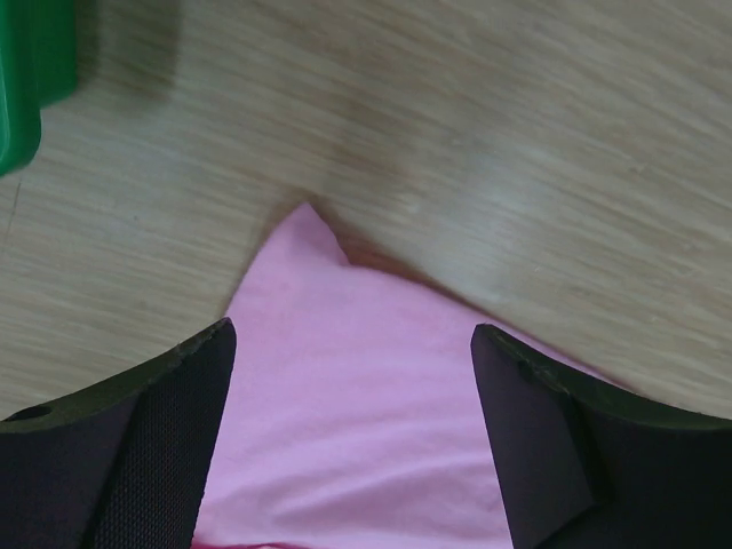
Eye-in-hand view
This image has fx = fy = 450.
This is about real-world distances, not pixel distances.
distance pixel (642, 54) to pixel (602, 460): 165 mm.
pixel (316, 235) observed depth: 197 mm.
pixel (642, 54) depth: 170 mm.
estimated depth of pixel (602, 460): 72 mm.
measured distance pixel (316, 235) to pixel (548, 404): 129 mm.
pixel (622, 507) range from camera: 68 mm.
